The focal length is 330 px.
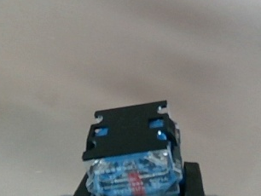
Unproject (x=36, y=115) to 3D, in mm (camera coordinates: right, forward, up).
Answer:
(-118, 438, -21)

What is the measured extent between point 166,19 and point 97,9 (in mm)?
79

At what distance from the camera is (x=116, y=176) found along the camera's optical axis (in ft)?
0.425

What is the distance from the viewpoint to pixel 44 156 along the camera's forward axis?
459 millimetres

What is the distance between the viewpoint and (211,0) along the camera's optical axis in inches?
13.39

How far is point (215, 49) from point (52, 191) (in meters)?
0.294

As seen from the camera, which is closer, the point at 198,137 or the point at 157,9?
the point at 157,9

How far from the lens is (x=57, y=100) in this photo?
42.3 cm

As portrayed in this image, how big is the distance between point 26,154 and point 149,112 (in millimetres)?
361

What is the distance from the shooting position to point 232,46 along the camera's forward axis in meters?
0.354

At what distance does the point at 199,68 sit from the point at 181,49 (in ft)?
0.099

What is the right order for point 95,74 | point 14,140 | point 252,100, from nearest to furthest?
point 252,100 < point 95,74 < point 14,140

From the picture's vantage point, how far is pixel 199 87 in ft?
1.248

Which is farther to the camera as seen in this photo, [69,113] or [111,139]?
[69,113]

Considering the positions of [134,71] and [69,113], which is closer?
[134,71]

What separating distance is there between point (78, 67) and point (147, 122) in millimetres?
279

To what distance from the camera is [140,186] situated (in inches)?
5.14

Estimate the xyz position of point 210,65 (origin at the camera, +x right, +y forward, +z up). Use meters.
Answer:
(0.091, 0.368, 0.037)

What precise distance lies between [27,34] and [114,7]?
0.111m

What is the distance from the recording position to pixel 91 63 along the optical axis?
0.396 metres

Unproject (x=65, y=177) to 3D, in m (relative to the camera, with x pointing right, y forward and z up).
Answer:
(-0.085, 0.466, -0.105)

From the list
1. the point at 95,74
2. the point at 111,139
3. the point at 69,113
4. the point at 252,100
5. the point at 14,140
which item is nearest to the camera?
the point at 111,139

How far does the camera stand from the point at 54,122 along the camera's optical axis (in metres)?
0.437
